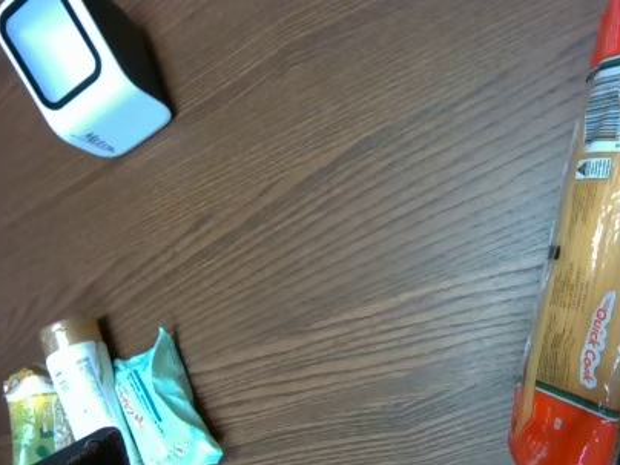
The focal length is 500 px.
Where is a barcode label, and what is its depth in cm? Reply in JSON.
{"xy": [606, 114], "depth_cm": 26.2}
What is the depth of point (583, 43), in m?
0.319
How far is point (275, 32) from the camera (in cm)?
41.1
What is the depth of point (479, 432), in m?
0.335
